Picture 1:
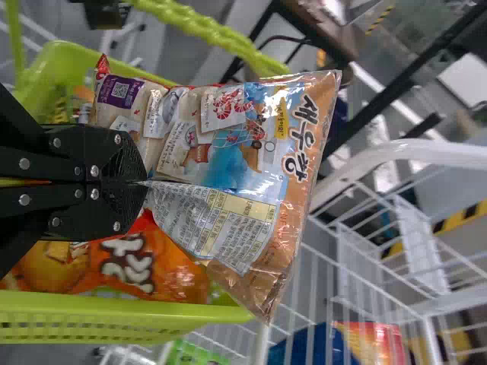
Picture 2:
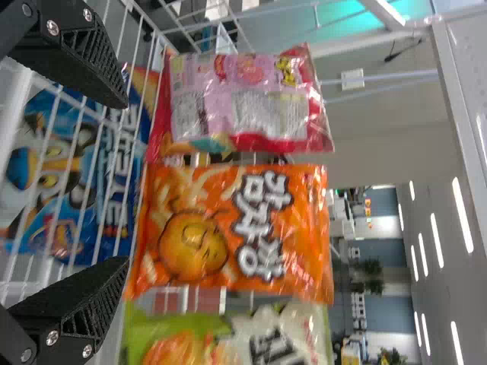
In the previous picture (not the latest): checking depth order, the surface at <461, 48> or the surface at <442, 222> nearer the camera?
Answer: The surface at <461, 48> and the surface at <442, 222> differ in depth, and the closer of them is the surface at <461, 48>.
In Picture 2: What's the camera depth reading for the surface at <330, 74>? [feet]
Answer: The depth of the surface at <330, 74> is 5.7 ft.
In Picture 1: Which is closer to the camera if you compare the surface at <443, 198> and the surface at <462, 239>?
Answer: Of the two, the surface at <443, 198> and the surface at <462, 239>, the one nearest the camera is the surface at <462, 239>.
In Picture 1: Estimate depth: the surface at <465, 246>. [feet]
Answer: The surface at <465, 246> appears at a camera distance of 5.1 ft.
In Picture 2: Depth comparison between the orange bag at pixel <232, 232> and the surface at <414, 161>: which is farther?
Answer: Of the orange bag at pixel <232, 232> and the surface at <414, 161>, the more distant from the viewpoint is the surface at <414, 161>.
